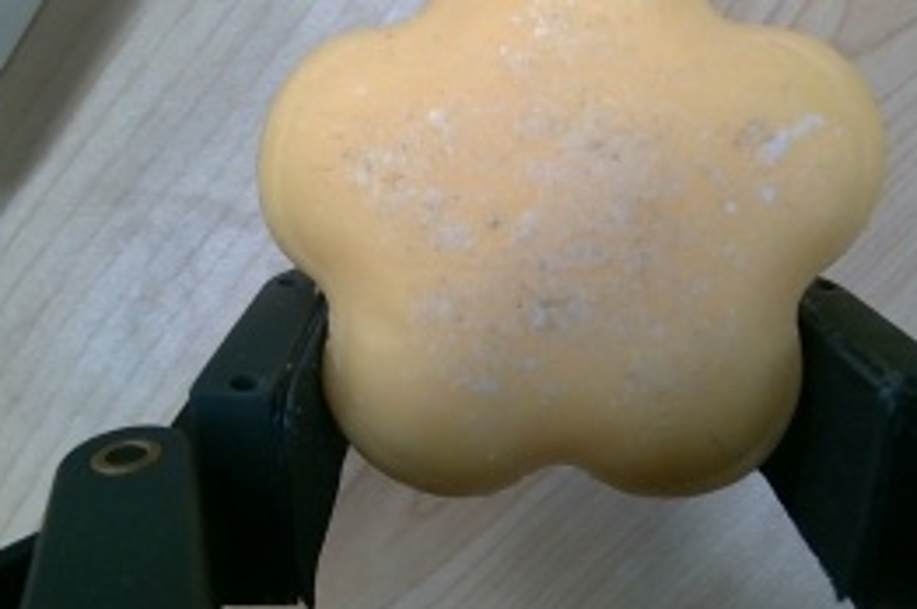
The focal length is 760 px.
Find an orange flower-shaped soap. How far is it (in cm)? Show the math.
Position in the image: (575, 166)
Edge pixels: (321, 49), (792, 396)
Span in pixels = √((792 − 321)² + (396 − 49)²) = 585 px
True span ≈ 5.9 cm
Distance from the camera = focal length × true span ÷ span in pixels = 760 × 5.9 ÷ 585 = 7.7 cm
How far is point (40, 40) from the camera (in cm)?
13.4
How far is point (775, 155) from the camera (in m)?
0.071
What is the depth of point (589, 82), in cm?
7.0
